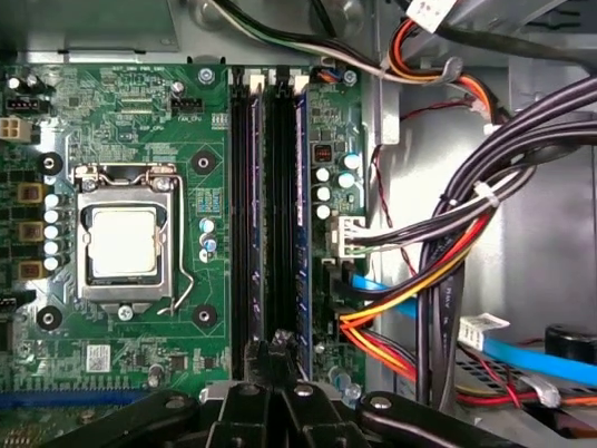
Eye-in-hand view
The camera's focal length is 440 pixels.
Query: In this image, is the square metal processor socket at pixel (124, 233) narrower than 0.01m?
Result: No.
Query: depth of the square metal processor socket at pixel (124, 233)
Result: 20.9cm.
